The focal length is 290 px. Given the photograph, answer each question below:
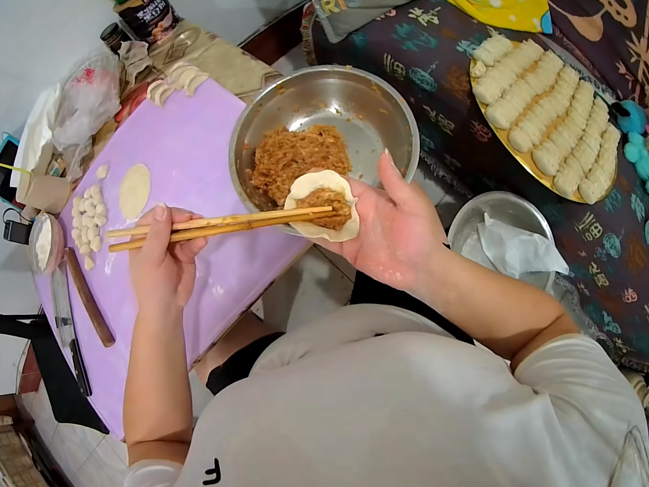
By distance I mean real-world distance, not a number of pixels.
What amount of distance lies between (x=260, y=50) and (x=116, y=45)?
2.025ft

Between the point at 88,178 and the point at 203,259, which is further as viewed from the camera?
the point at 88,178

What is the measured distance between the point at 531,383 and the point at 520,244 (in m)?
0.518

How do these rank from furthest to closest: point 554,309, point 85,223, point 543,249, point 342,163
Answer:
1. point 543,249
2. point 85,223
3. point 342,163
4. point 554,309

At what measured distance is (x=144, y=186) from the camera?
0.462 metres

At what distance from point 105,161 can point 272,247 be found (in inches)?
17.14

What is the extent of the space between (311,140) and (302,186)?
143 mm

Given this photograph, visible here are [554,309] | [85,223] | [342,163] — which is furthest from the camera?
[85,223]

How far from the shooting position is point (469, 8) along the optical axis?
53.7 cm

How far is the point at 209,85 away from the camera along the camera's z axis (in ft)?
1.567

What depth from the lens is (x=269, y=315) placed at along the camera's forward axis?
93.8cm

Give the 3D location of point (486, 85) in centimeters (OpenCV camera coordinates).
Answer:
(32.1, -30.8, 45.2)

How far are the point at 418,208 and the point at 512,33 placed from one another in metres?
0.754

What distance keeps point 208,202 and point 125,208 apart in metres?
0.194

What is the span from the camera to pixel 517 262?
58.2 cm

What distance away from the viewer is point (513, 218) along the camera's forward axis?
2.091 ft

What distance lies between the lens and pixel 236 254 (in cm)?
42.0

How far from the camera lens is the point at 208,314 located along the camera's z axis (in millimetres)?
414

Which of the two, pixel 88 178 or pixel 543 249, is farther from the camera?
pixel 543 249

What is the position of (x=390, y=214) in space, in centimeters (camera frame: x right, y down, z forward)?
(5.8, -2.5, 25.1)

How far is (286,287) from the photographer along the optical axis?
3.080 feet

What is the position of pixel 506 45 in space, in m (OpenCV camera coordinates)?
(0.441, -0.474, 0.486)
